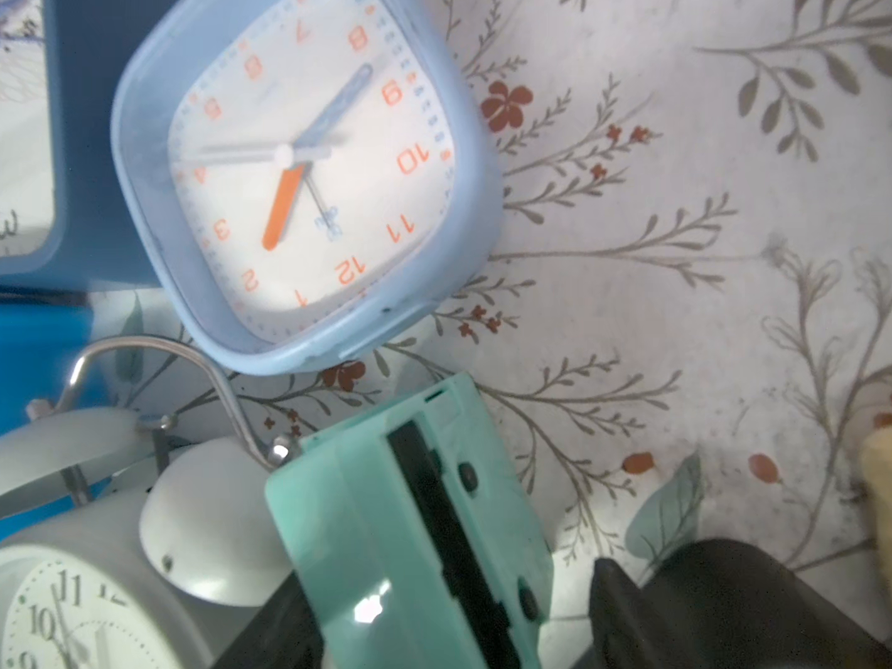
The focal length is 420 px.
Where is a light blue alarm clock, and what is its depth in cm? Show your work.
Pixel: (302, 150)
Opposite edges: (142, 238), (461, 79)
Span in pixels = sqrt((461 - 142)^2 + (238 - 79)^2) = 356 px
Real span: about 9.0 cm
Distance from the camera = focal length * real span / span in pixels = 420 * 9.0 / 356 = 10.6 cm
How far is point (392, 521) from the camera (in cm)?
6.9
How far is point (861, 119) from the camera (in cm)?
10.2
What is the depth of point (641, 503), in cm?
11.9
